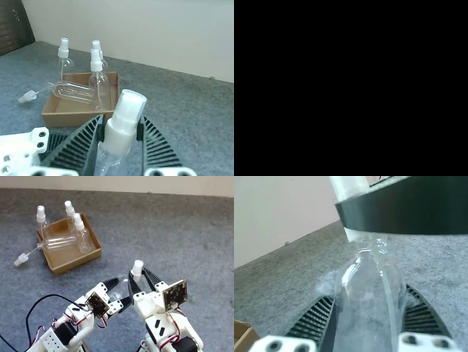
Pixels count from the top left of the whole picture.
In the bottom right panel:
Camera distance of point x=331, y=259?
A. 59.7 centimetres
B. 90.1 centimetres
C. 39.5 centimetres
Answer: C.
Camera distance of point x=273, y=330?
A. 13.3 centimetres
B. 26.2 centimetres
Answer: B.
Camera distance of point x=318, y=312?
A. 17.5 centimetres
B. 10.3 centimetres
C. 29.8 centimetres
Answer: B.
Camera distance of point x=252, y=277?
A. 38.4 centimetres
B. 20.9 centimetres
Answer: A.
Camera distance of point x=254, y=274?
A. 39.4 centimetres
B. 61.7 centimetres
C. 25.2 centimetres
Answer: A.
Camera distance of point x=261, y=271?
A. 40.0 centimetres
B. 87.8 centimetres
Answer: A.
